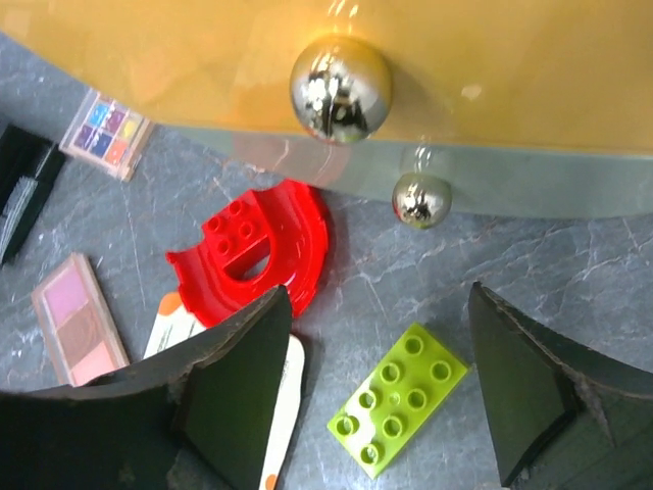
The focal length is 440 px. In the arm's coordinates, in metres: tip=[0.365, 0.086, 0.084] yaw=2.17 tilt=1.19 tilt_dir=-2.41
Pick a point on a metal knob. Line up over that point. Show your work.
Metal knob: pixel (342, 76)
Where the gripper would land: (428, 319)
Error right in the image ~ 0.017 m (measured parallel to the ground, though from here the point appears left of the landing spot)
Error up in the image ~ 0.032 m
Image right, in the arm's axes = (cos(yaw), sin(yaw)) = (cos(2.17), sin(2.17)) = (-0.564, 0.826)
Image up, in the arm's axes = (-sin(yaw), cos(yaw)) = (-0.826, -0.564)
Move = error right * image right + error up * image up = 0.017 * (-0.564, 0.826) + 0.032 * (-0.826, -0.564) = (-0.036, -0.004) m
Target = tip + move = (0.365, 0.086) + (-0.036, -0.004) = (0.329, 0.082) m
Distance to move = sqrt((-0.036)**2 + (-0.004)**2) = 0.036 m
Lined up before the move (within 0.02 m)? 0.036 >= 0.02, so no
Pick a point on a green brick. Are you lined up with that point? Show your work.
Green brick: pixel (413, 378)
Where the gripper would land: (428, 319)
Error right in the image ~ -0.003 m
Error up in the image ~ -0.027 m
Image right, in the arm's axes = (cos(yaw), sin(yaw)) = (cos(2.17), sin(2.17)) = (-0.564, 0.826)
Image up, in the arm's axes = (-sin(yaw), cos(yaw)) = (-0.826, -0.564)
Move = error right * image right + error up * image up = -0.003 * (-0.564, 0.826) + (-0.027) * (-0.826, -0.564) = (0.024, 0.013) m
Target = tip + move = (0.365, 0.086) + (0.024, 0.013) = (0.389, 0.099) m
Distance to move = sqrt(0.024**2 + 0.013**2) = 0.027 m
Lined up (within 0.02 m)? 0.027 >= 0.02, so no
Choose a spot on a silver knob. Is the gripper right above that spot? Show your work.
Silver knob: pixel (422, 191)
Where the gripper would land: (428, 319)
Error right in the image ~ 0.016 m
Error up in the image ~ 0.038 m
Image right, in the arm's axes = (cos(yaw), sin(yaw)) = (cos(2.17), sin(2.17)) = (-0.564, 0.826)
Image up, in the arm's axes = (-sin(yaw), cos(yaw)) = (-0.826, -0.564)
Move = error right * image right + error up * image up = 0.016 * (-0.564, 0.826) + 0.038 * (-0.826, -0.564) = (-0.040, -0.008) m
Target = tip + move = (0.365, 0.086) + (-0.040, -0.008) = (0.325, 0.078) m
Distance to move = sqrt((-0.040)**2 + (-0.008)**2) = 0.041 m
Lined up (within 0.02 m)? 0.041 >= 0.02, so no
